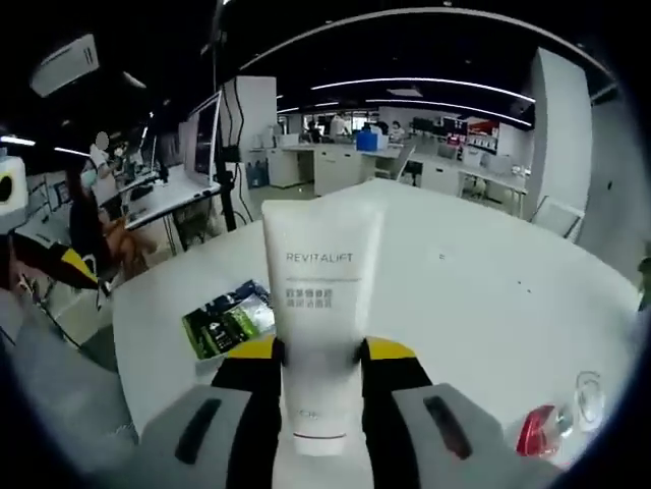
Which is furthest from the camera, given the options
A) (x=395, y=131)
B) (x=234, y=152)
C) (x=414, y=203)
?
(x=395, y=131)

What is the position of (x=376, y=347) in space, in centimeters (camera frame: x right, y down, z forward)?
(2.6, 5.0, 9.3)

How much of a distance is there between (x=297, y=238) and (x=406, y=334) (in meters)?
0.243

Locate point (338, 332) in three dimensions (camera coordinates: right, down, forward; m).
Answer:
(0.008, 0.043, 0.099)

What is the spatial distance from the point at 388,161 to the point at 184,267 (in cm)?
263.5

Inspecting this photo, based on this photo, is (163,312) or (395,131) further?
(395,131)

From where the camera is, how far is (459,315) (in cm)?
27.5

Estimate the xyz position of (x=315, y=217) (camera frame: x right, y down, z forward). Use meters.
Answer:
(-0.003, -0.012, 0.093)

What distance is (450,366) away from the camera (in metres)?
0.202

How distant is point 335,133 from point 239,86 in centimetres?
237.5

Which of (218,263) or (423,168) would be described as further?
(423,168)

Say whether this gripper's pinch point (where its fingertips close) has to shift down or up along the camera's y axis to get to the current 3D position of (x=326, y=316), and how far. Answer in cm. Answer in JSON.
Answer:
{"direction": "up", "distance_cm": 2.2}

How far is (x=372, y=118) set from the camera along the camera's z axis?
5070 mm

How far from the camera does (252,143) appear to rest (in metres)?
3.908

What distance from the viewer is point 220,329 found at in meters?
0.265

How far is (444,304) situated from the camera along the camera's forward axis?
0.985 ft

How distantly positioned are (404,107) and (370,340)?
6163 millimetres

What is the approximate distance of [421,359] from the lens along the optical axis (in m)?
0.221

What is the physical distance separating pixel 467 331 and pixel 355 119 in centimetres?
605.1

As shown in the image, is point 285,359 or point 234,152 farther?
point 234,152

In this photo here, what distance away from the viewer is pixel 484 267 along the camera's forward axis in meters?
0.374

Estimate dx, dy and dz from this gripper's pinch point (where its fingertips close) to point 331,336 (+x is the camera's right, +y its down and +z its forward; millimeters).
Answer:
(-7, -10, -29)

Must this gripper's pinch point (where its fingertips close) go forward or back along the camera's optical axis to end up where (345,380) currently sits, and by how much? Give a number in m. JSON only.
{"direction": "back", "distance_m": 0.026}

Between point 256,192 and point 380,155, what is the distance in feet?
7.613

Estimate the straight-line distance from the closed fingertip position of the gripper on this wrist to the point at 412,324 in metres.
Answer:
0.195

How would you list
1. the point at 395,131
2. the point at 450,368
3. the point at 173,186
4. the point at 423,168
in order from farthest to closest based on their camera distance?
the point at 395,131
the point at 423,168
the point at 173,186
the point at 450,368

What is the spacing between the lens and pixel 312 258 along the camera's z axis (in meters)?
0.093
